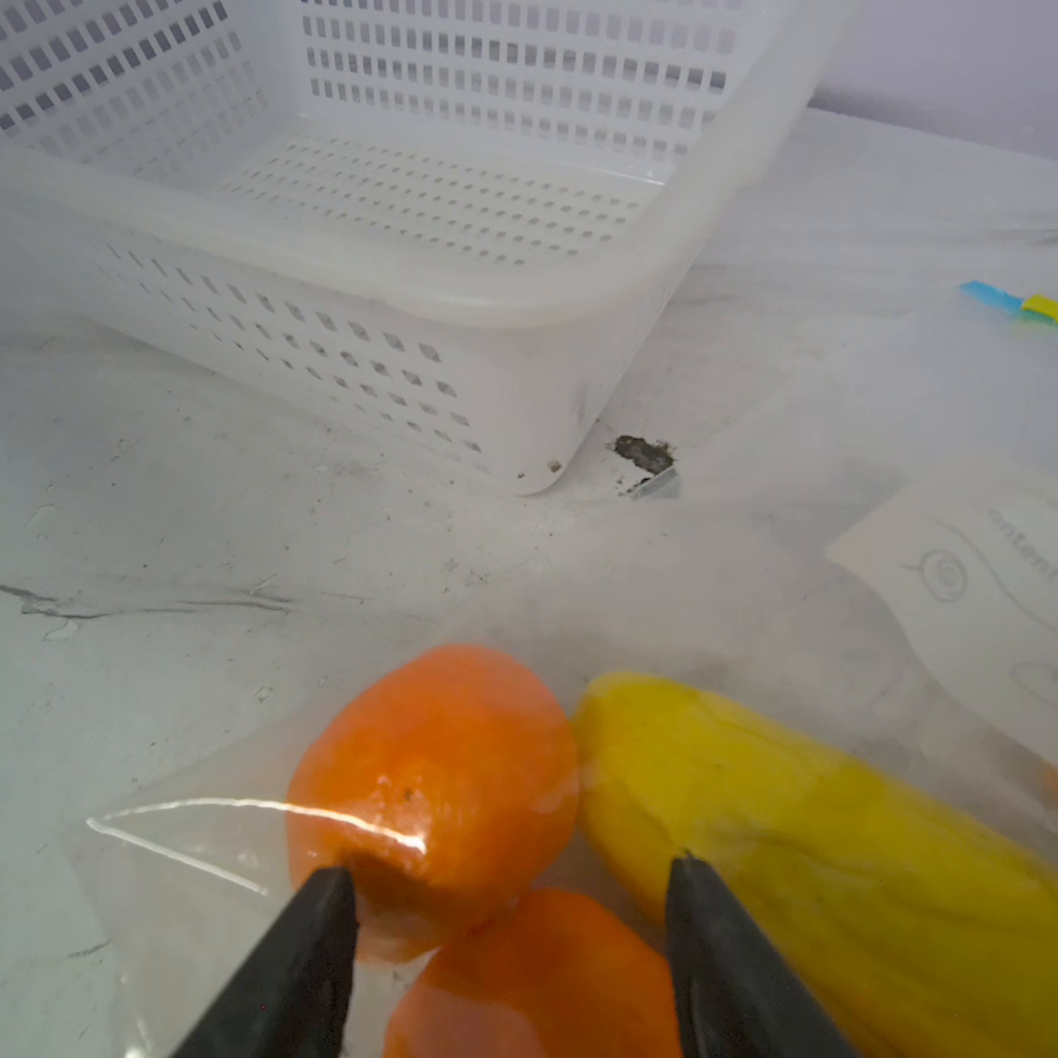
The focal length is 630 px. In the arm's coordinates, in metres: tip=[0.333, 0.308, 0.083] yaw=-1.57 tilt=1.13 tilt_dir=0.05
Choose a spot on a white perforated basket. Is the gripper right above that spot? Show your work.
White perforated basket: at (393, 206)
Going straight down, the gripper lands at: (504, 912)
Error right in the picture ≈ -0.059 m
Error up in the picture ≈ 0.313 m
Picture right, in the arm's axes = (cos(yaw), sin(yaw)) = (cos(-1.57), sin(-1.57)) = (0.001, -1.000)
Picture up, in the arm's axes = (-sin(yaw), cos(yaw)) = (1.000, 0.001)
Move = error right · picture right + error up · picture up = -0.059 · (0.001, -1.000) + 0.313 · (1.000, 0.001) = (0.313, 0.059) m
New position = tip + move = (0.333, 0.308) + (0.313, 0.059) = (0.646, 0.367) m
Length of the move = √(0.313² + 0.059²) = 0.319 m
Lined up (within 0.02 m)? 0.319 ≥ 0.02, so no
